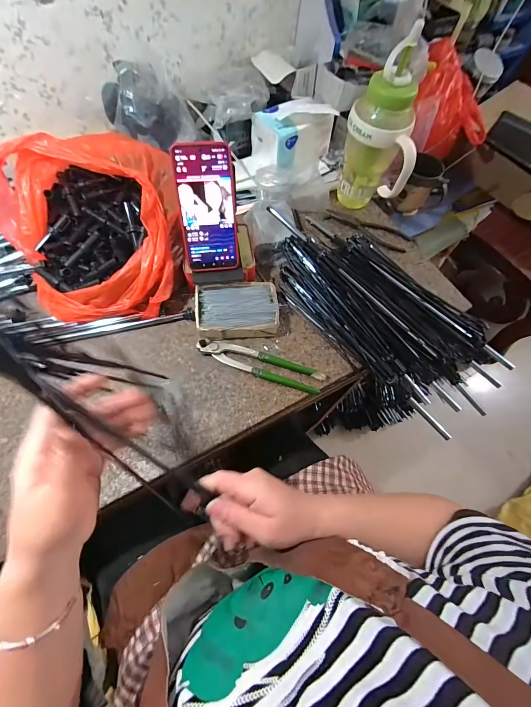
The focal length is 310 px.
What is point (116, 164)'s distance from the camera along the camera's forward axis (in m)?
0.456

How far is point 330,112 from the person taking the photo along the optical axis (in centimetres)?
60.4

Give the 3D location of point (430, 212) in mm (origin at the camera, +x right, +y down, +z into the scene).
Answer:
(395, -337, 737)

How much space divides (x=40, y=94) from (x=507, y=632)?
88.6cm

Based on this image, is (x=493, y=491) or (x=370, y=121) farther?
(x=493, y=491)

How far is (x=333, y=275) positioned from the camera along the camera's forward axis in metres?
0.506

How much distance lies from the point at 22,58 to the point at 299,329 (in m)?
0.618

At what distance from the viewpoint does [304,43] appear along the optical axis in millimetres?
650

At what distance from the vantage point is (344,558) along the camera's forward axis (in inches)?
9.95

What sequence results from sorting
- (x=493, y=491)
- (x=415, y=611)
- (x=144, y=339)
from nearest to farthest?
(x=415, y=611)
(x=144, y=339)
(x=493, y=491)

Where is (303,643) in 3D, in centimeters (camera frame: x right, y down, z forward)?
(2.6, 20.2, 21.4)

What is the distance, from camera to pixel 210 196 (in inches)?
16.66

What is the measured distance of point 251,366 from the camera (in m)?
0.481

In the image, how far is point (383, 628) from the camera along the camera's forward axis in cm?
19.8

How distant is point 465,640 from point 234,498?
17.9 centimetres

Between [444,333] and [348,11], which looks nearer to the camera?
[444,333]

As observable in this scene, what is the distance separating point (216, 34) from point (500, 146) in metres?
0.701

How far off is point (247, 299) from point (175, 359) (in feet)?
0.479

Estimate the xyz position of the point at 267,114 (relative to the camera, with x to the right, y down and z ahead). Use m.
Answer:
(0.003, -0.444, 0.573)

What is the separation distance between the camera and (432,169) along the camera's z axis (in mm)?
637

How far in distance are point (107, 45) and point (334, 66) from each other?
411mm

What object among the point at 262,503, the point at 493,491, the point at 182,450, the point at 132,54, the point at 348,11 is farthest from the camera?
the point at 493,491
